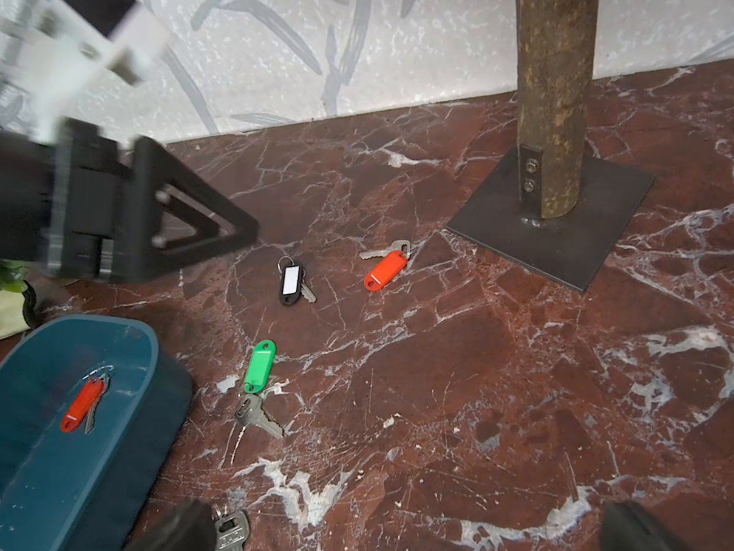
Horizontally, the black tag at 292,273 is offset from the gripper to the left.
Taken left-right from the claw, the green-tagged key at 263,354 is located 0.133 m to the left.
The approach depth from the fingertips to the black tag at 292,273 is about 0.315 m.
Projected onto the approach axis, the distance from the fingertips to the green-tagged key at 263,354 comes to 0.245 m.
